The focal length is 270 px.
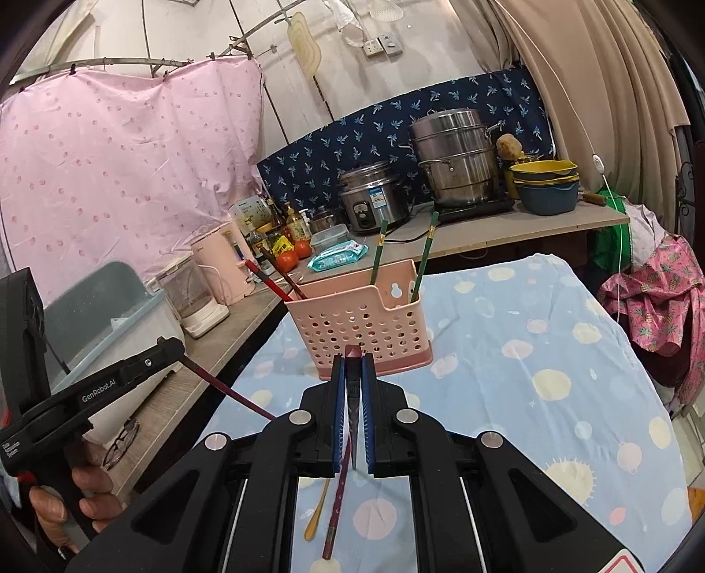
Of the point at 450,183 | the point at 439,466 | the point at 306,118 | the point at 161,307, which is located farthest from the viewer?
the point at 306,118

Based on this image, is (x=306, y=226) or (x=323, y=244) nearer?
(x=323, y=244)

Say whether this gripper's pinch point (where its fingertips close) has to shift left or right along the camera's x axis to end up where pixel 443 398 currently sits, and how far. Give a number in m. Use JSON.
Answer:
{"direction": "right", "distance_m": 0.113}

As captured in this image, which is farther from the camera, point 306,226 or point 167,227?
point 306,226

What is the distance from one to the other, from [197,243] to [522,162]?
1159 millimetres

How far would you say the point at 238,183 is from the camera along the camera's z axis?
3.915ft

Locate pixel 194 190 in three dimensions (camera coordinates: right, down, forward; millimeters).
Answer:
(-660, -437, 929)

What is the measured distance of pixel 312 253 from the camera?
112.0 centimetres

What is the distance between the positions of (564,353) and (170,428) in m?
0.648

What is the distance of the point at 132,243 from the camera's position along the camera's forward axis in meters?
0.654

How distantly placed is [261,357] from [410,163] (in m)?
1.036

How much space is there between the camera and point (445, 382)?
0.341m

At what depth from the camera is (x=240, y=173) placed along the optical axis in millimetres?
1178

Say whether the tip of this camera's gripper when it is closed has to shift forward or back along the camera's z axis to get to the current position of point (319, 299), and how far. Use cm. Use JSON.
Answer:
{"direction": "forward", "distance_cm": 23.1}

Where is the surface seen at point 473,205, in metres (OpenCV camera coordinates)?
(0.391, -0.299, 0.807)

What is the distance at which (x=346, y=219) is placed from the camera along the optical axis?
1.251m

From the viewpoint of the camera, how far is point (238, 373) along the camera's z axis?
0.582m

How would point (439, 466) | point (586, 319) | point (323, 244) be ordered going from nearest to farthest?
point (439, 466)
point (586, 319)
point (323, 244)

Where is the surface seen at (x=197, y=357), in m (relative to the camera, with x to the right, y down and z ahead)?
(-0.381, 0.149, 0.574)

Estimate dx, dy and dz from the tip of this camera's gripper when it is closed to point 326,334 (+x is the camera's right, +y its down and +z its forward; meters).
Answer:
(-0.041, 0.018, 0.258)

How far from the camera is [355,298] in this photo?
1.152 ft

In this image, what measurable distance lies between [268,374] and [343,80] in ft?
4.446

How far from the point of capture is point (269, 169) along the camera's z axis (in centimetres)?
130.0

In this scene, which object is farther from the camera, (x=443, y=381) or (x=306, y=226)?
(x=306, y=226)

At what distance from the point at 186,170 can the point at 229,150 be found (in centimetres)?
26.7

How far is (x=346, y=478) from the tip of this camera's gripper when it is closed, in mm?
220

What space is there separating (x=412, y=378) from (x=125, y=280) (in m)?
0.737
